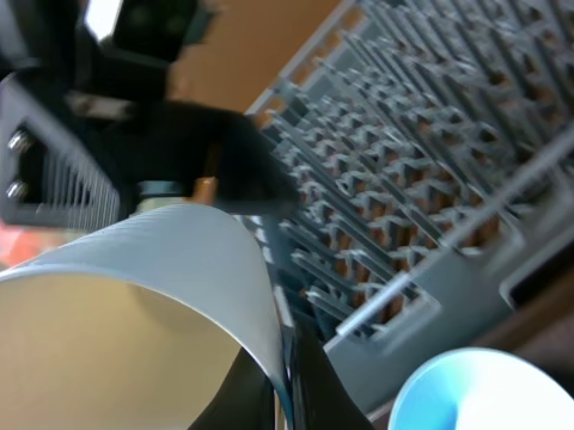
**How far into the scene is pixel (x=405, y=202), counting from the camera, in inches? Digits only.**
16.4

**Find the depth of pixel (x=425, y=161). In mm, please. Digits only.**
426

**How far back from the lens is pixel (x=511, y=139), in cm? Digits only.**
35.8

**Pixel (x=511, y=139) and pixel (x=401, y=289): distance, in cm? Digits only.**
19.9

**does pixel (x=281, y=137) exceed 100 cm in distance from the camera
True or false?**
False.

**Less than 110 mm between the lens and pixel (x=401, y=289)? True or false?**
False.

